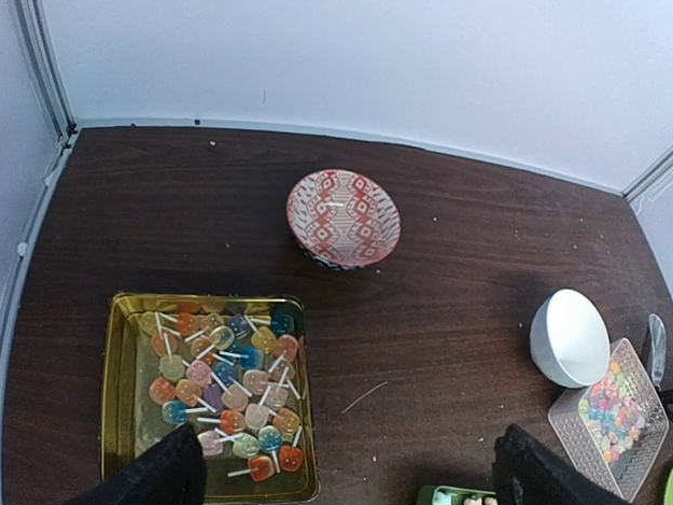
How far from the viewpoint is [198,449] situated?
0.092m

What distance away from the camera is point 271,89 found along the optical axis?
0.455 meters

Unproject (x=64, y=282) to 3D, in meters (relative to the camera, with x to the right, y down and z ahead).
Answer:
(-0.286, 0.029, 0.307)

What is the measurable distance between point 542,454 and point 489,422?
325 millimetres

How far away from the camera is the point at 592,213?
0.594 meters

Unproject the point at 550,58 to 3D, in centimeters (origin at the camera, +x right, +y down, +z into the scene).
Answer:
(31.2, -28.8, 41.9)

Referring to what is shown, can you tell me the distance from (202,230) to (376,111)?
0.300 m

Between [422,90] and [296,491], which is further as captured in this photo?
[422,90]

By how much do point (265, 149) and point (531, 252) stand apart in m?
0.405

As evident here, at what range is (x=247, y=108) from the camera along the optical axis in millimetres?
477

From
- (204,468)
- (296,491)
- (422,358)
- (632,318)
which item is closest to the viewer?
(204,468)

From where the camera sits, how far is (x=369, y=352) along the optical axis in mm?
353

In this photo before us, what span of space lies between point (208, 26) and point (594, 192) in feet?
2.542

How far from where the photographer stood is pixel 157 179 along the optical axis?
15.68 inches

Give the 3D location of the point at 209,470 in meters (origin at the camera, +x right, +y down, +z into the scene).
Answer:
(-0.109, 0.183, 0.257)

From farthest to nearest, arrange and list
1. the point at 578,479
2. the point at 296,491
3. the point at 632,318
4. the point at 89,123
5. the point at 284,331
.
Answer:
the point at 632,318, the point at 89,123, the point at 284,331, the point at 296,491, the point at 578,479

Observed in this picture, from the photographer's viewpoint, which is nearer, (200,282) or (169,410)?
(169,410)

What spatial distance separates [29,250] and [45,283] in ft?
0.188

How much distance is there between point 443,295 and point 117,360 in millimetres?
348

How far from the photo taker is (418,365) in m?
0.357

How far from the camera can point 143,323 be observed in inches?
11.81

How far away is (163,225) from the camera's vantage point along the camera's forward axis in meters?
0.369

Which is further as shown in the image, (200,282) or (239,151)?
(239,151)
